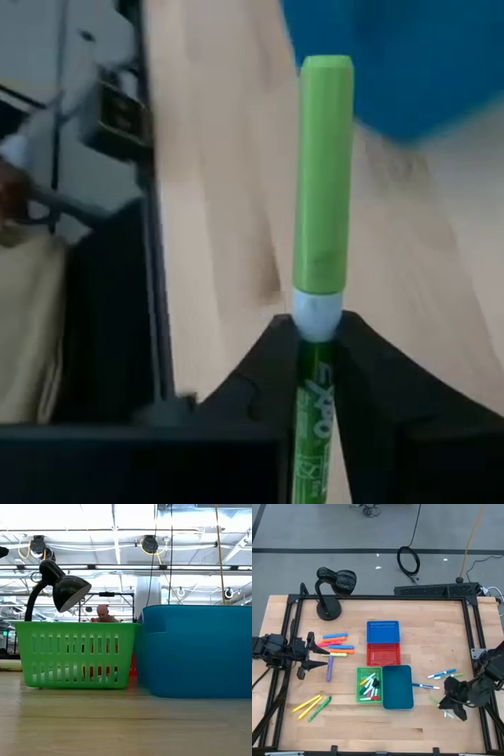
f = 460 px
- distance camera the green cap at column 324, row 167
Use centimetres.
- The camera sees the green cap at column 324, row 167 at a depth of 8.3cm.
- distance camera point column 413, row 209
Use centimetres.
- The camera sees point column 413, row 209 at a depth of 20.9cm.
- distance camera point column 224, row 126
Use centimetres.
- The camera sees point column 224, row 126 at a depth of 30.6cm.
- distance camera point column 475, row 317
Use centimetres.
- The camera sees point column 475, row 317 at a depth of 18.2cm.
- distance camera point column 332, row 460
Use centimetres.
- The camera sees point column 332, row 460 at a depth of 21.0cm.
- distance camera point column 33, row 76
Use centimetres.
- The camera sees point column 33, row 76 at a depth of 270.5cm.
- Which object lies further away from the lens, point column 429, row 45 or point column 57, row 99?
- Looking at point column 429, row 45 and point column 57, row 99, the one further back is point column 57, row 99.
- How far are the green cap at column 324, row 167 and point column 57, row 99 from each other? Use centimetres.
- Going straight from the green cap at column 324, row 167 to point column 57, row 99 covers 272.5cm.
